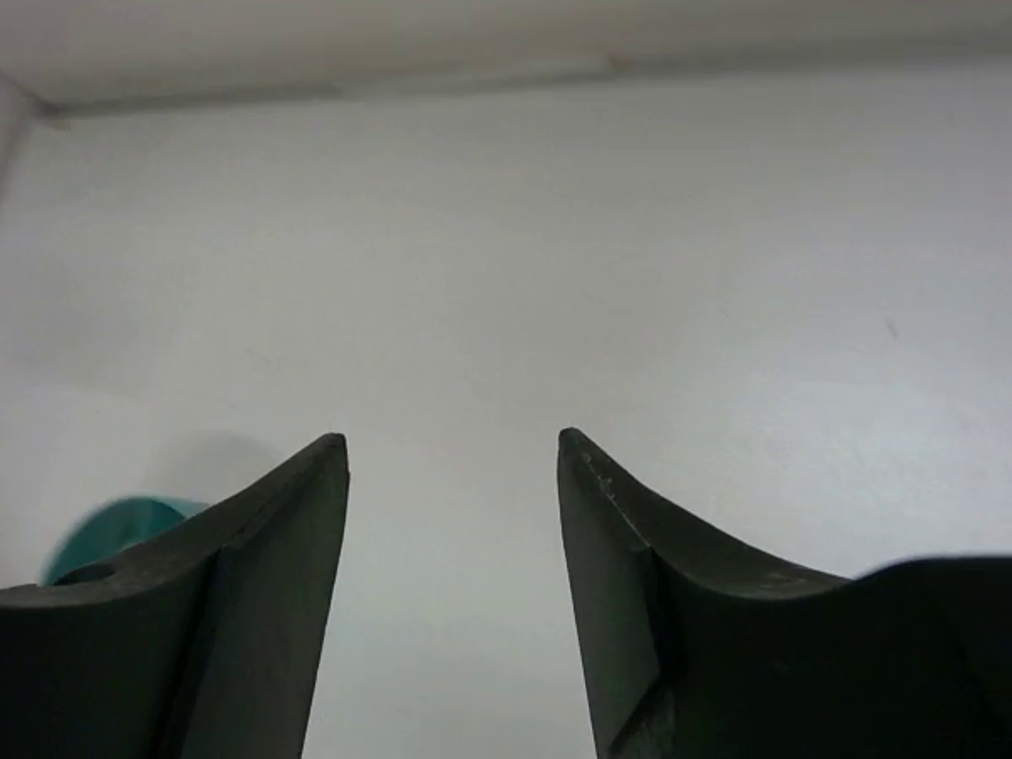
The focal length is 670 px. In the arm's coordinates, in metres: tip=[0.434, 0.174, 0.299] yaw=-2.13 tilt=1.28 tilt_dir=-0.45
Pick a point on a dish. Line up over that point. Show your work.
Dish: at (103, 532)
Going straight down, the gripper lands at: (635, 556)
Gap right in the image ≈ -0.322 m
Gap up in the image ≈ 0.022 m
Image right, in the arm's axes = (cos(yaw), sin(yaw)) = (cos(-2.13), sin(-2.13)) = (-0.531, -0.848)
Image up, in the arm's axes = (-sin(yaw), cos(yaw)) = (0.848, -0.531)
Move = gap right × image right + gap up × image up = -0.322 × (-0.531, -0.848) + 0.022 × (0.848, -0.531) = (0.190, 0.261) m
Goal = tip + move = (0.434, 0.174) + (0.190, 0.261) = (0.624, 0.435) m
Distance to move = √(0.190² + 0.261²) = 0.323 m
Already lined up (within 0.02 m)? 0.323 ≥ 0.02, so no
